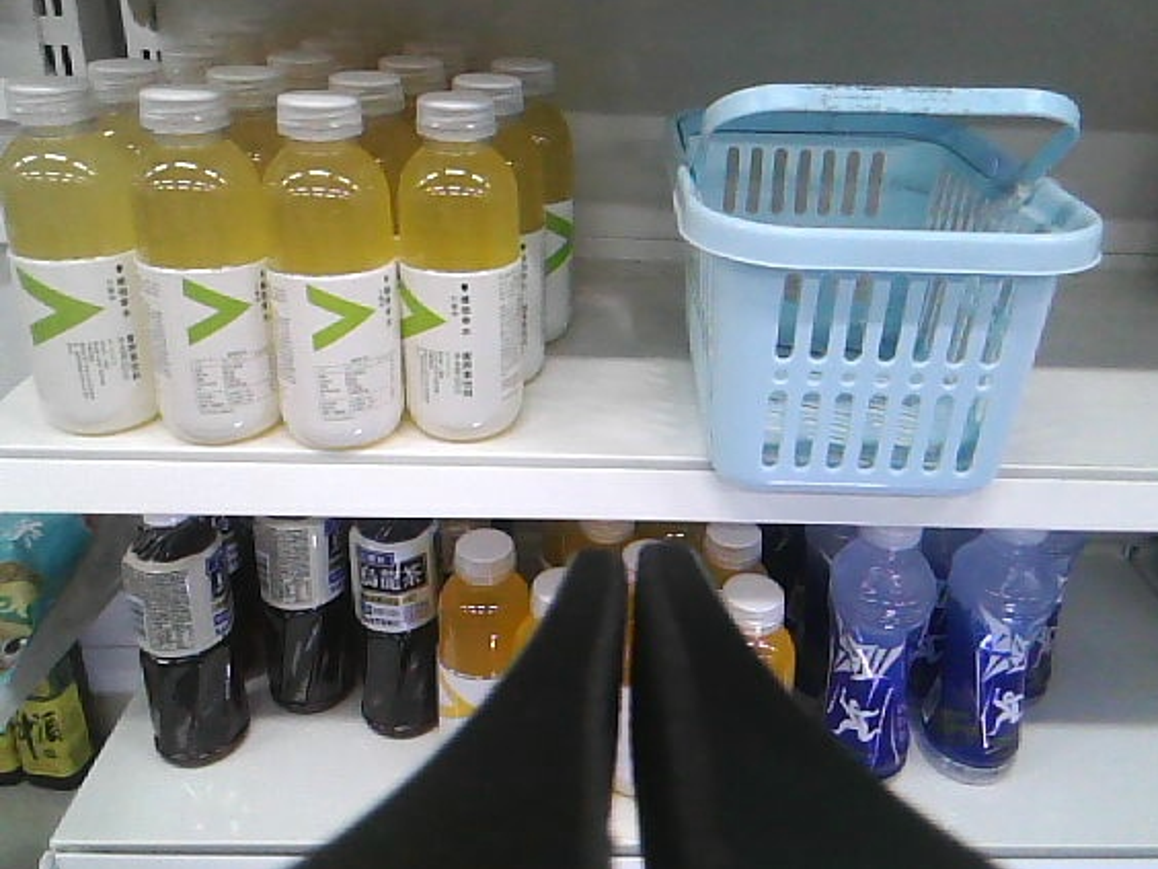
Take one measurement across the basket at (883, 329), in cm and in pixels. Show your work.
Physical size ≈ 20.1 cm
Edges: (880, 491), (888, 88)
Size in the image = √((888 − 880)² + (491 − 88)²) = 403 px
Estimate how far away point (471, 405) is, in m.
0.55
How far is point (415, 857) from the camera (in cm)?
6.1
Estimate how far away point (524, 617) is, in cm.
66.0
